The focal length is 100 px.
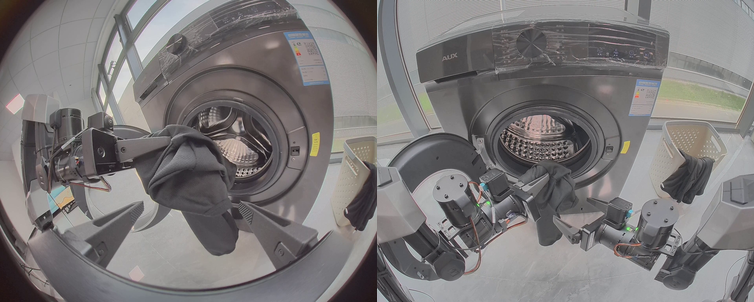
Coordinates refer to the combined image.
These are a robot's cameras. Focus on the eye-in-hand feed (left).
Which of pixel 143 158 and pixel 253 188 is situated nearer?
pixel 143 158

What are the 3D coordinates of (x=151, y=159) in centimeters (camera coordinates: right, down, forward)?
(-4.9, 1.2, 12.8)

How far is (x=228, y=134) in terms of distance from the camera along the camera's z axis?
0.551 meters

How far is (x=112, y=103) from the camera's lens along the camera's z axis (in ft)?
6.773

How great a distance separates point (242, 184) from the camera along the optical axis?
1.120 ft

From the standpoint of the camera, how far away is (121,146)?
0.113 meters

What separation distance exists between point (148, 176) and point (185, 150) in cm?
5.7

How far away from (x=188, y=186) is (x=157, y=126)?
1.131 feet

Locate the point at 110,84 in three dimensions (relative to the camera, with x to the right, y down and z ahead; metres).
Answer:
(-1.823, -1.544, 1.750)

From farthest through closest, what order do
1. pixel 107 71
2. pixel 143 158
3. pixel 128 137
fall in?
pixel 107 71
pixel 128 137
pixel 143 158

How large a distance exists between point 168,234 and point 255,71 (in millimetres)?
863

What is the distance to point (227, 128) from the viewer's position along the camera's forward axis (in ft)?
1.741

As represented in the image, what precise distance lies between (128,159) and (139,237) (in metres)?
0.820

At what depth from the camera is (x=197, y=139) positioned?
0.122 m

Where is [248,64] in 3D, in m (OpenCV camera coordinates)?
(0.117, -0.169, 0.145)

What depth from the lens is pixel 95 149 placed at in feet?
0.273

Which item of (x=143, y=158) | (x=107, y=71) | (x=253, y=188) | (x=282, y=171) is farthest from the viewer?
(x=107, y=71)

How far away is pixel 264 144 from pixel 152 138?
55.3 cm

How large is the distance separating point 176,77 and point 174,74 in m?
0.012

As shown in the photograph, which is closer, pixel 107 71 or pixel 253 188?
pixel 253 188

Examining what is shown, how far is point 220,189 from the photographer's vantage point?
117 mm

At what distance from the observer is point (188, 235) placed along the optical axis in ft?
1.677

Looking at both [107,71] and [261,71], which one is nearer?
[261,71]
